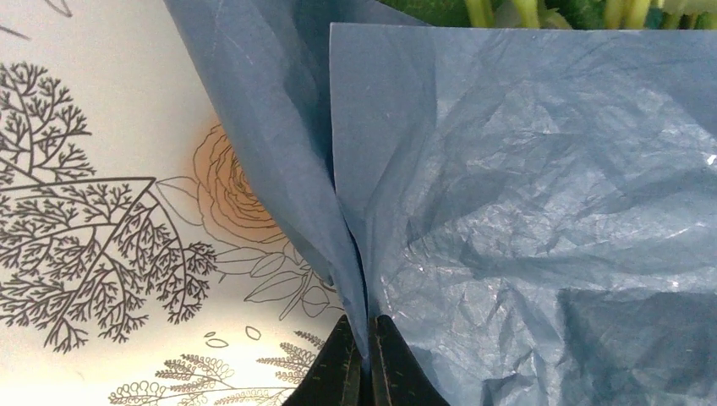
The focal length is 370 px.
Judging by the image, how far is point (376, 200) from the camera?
0.117 m

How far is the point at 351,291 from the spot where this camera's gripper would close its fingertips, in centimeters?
1.5

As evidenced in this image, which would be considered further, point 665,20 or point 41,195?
point 665,20

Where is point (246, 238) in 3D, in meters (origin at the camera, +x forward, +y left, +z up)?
(0.105, 0.033, -0.011)

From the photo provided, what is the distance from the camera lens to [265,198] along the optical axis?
105mm

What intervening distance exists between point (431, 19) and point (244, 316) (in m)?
0.109

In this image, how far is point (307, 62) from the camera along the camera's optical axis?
0.346 ft

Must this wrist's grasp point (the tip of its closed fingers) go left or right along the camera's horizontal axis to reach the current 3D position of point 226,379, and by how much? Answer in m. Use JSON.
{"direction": "left", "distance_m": 0.041}

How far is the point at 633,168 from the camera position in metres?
0.143

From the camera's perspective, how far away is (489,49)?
0.121 m

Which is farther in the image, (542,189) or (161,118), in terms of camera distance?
(542,189)

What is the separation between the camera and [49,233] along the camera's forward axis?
8.7 cm

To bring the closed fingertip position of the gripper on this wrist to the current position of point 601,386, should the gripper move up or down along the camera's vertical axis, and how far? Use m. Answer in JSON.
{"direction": "down", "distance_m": 0.043}

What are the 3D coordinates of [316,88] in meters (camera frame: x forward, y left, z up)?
(0.108, 0.013, 0.033)

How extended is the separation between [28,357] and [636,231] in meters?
0.202

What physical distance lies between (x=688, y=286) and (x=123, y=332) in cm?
20.8

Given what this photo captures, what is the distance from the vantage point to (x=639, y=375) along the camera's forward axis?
15.4cm

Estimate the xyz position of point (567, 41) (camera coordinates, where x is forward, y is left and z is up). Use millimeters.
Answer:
(128, -73, 56)

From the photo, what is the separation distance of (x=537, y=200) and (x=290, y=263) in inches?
3.66

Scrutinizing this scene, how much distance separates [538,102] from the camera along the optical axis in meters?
0.130

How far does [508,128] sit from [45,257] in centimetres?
14.0

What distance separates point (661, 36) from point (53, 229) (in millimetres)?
200

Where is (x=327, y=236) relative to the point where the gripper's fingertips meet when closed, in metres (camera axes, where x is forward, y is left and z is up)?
(0.013, 0.011, 0.024)

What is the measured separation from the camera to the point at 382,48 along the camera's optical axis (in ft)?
0.365
